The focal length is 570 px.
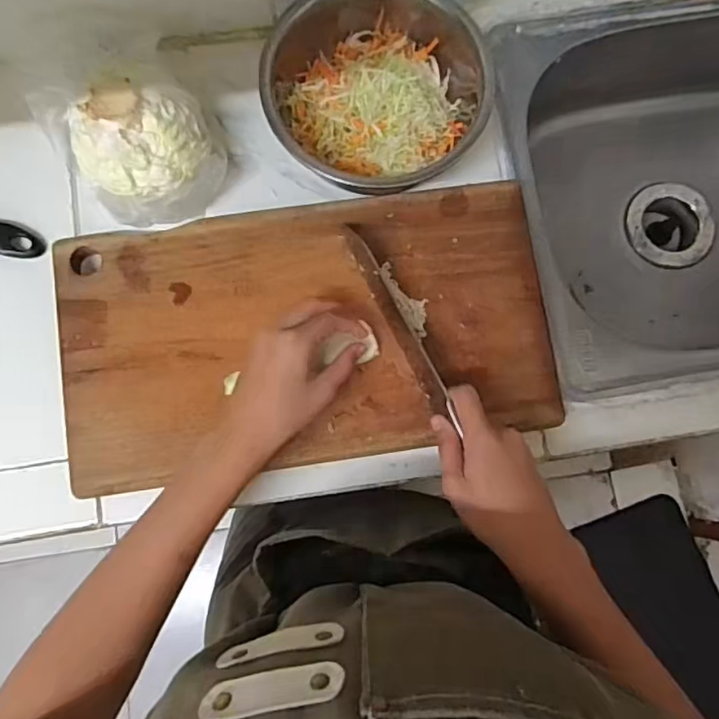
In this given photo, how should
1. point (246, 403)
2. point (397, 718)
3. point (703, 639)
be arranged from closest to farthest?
point (397, 718) → point (246, 403) → point (703, 639)

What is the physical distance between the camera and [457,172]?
55.4 cm

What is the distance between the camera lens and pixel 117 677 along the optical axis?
368mm

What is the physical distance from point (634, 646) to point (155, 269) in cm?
46.6

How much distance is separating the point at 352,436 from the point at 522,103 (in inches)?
14.77

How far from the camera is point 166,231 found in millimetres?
497

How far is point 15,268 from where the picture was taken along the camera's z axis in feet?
1.915

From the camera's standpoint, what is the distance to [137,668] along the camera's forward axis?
38.1 centimetres

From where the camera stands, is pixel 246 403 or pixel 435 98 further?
pixel 435 98

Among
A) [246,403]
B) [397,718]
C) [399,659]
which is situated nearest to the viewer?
[397,718]

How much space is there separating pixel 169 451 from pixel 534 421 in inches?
11.93

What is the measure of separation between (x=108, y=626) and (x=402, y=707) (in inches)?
8.83

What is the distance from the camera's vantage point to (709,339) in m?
0.868

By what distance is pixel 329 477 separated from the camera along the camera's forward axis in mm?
490

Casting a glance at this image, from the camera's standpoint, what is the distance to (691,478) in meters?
1.343

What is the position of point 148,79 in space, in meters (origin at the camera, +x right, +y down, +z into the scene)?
(-0.199, -0.265, 0.535)

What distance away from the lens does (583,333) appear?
523 mm

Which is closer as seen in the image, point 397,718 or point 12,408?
point 397,718

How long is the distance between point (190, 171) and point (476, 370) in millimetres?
302

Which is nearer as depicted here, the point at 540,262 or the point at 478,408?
the point at 478,408

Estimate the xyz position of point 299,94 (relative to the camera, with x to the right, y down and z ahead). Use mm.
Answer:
(-56, -249, 532)

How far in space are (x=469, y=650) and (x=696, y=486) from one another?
1.277 m

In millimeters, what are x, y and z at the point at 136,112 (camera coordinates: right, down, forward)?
(-179, -199, 456)
